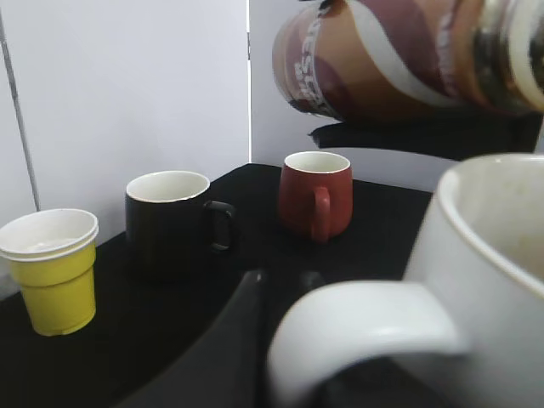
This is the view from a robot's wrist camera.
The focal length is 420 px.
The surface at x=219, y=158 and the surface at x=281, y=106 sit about 140 millimetres from each other.
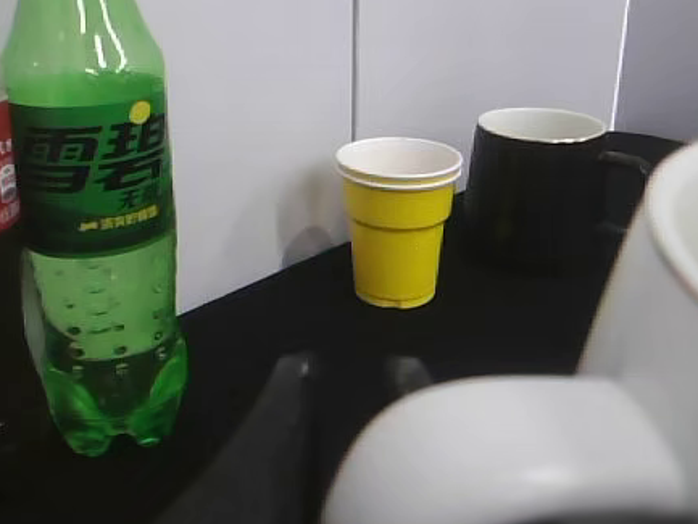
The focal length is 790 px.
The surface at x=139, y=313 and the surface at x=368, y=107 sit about 256 millimetres from each other.
